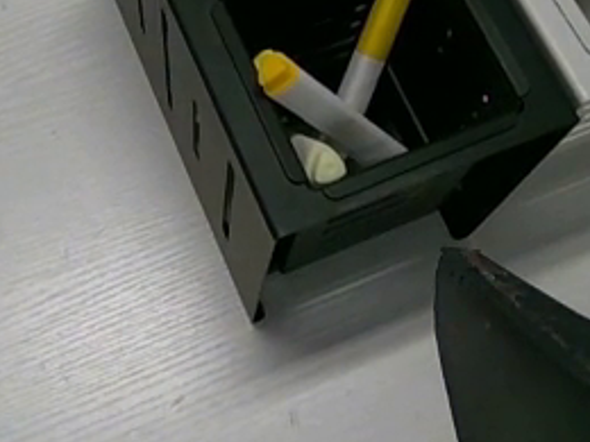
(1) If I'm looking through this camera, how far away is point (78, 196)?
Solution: Roughly 40.0cm.
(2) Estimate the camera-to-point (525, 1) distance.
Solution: Maybe 30.3cm.
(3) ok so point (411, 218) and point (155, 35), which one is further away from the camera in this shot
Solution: Point (411, 218) is more distant.
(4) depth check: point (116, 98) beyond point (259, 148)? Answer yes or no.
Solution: Yes.
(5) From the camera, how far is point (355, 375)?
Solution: Estimated at 38.9cm.
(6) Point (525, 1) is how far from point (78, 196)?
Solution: They're about 21.0cm apart.
